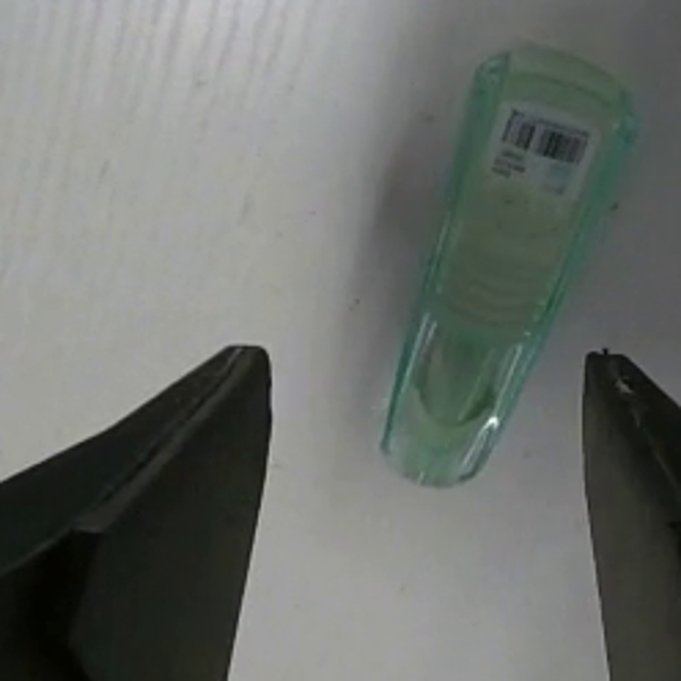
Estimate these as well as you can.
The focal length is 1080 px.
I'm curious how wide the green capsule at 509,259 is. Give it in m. around 0.025 m
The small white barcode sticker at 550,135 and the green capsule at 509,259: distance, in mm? around 23 mm
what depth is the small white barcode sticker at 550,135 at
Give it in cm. around 17.2 cm
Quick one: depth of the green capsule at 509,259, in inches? around 7.2 in
